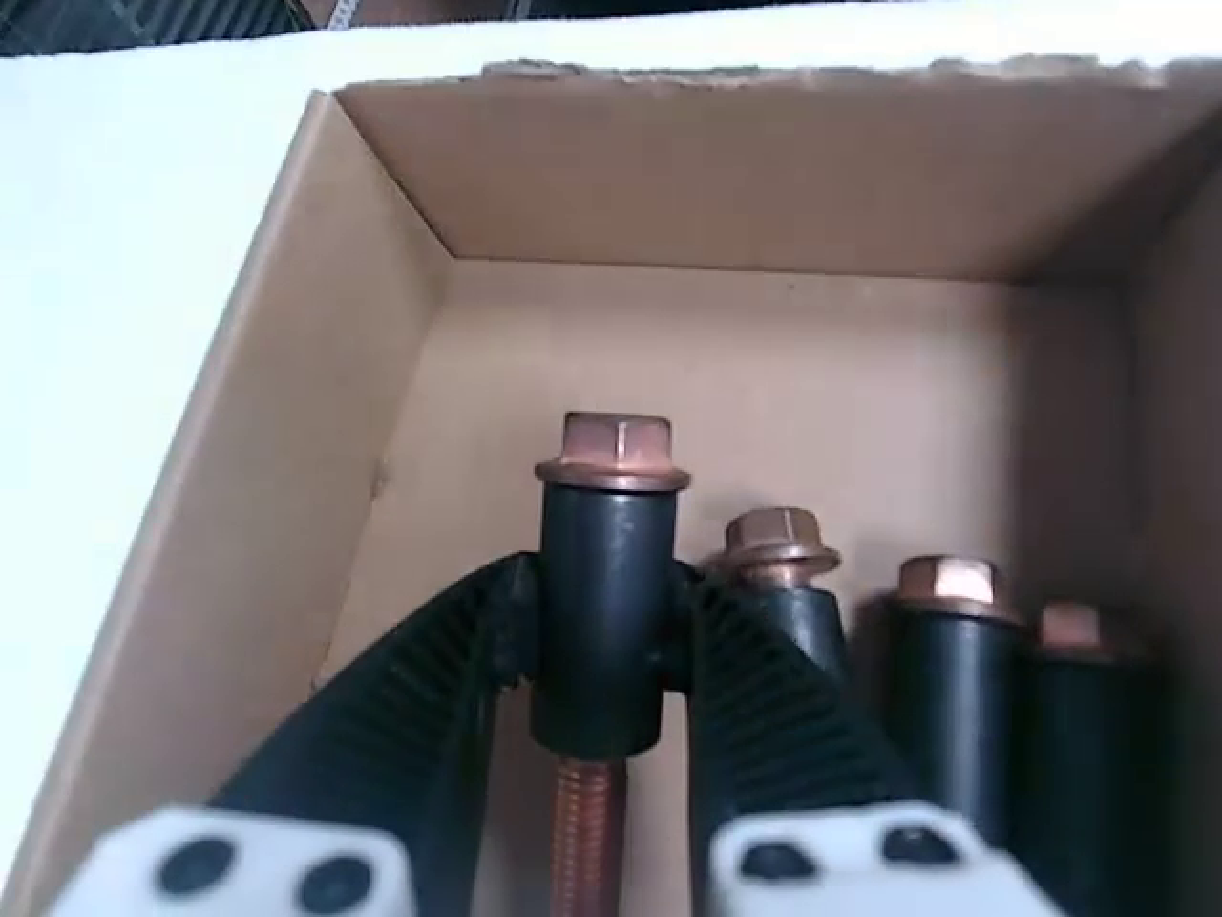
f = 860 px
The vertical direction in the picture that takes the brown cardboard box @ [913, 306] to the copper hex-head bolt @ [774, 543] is down.
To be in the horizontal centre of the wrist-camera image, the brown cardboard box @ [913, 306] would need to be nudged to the left.
